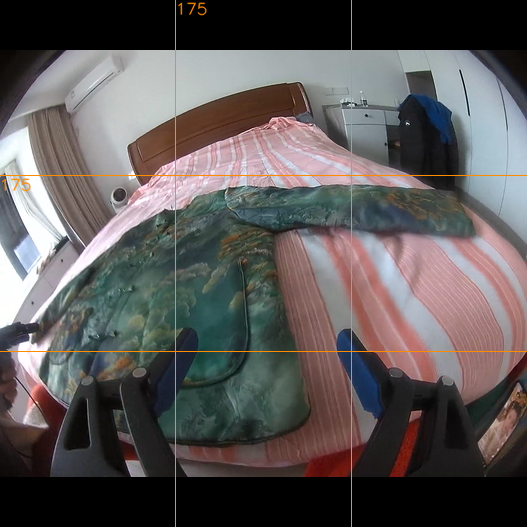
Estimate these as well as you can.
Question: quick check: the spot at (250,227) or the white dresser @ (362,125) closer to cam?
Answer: the spot at (250,227)

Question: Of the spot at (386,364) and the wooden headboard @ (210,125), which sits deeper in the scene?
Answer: the wooden headboard @ (210,125)

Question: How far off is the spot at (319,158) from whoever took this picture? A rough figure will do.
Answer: 655 mm

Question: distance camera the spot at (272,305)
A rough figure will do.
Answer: 177 mm

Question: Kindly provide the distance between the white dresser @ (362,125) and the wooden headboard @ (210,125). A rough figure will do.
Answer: 1453 mm

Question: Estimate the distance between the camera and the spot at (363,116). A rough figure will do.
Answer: 1238 mm

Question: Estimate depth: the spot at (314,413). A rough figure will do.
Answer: 126 mm

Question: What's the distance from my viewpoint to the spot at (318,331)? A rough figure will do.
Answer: 180 mm

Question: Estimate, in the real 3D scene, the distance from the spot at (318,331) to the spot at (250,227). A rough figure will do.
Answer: 203 mm

